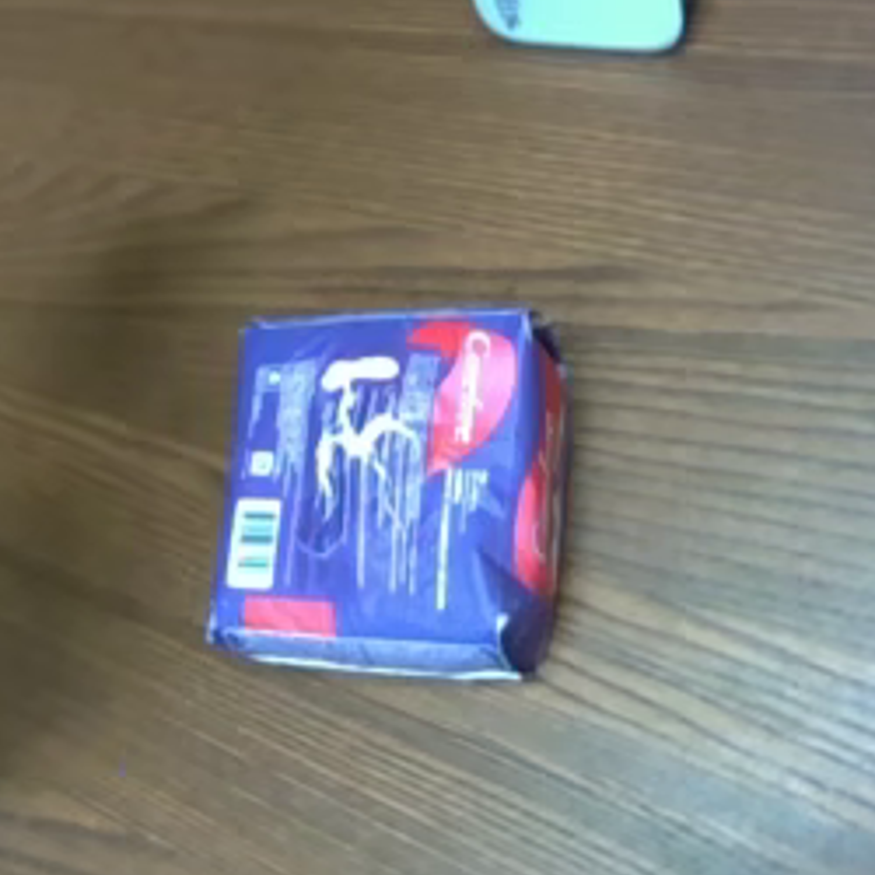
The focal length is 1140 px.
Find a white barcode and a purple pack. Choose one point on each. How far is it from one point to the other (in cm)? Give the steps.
White barcode: at (253, 551), depth ~ 42.3 cm
Purple pack: at (400, 407), depth ~ 40.4 cm
Difference in the image plane ~ 7.4 cm
Depth difference = 42.3 - 40.4 = 1.9 cm
Total distance = sqrt(difference in the image plane**2 + depth difference**2) = sqrt(7.4**2 + 1.9**2) = 7.6 cm
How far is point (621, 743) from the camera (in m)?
0.405
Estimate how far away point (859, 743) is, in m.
0.373
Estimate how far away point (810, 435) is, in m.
0.403
